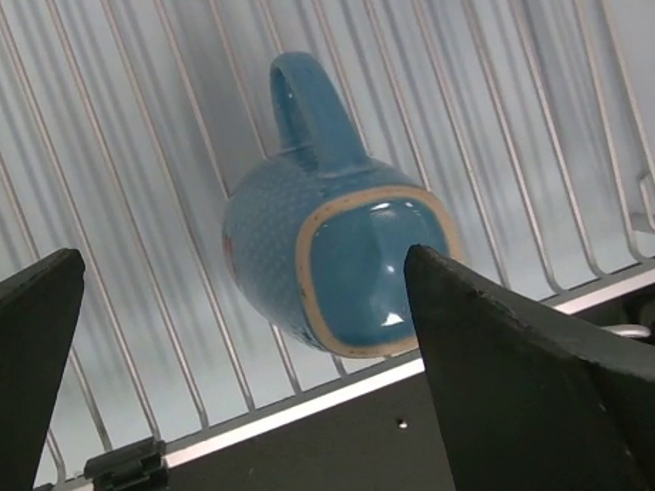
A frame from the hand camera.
(1) How far do I shift left or right to line up with the blue mug?
a) 23 mm right
b) 23 mm left
Solution: a
(2) 30 mm forward along the gripper axis — would that still leave it short of the blue mug?
a) Yes
b) No
Solution: b
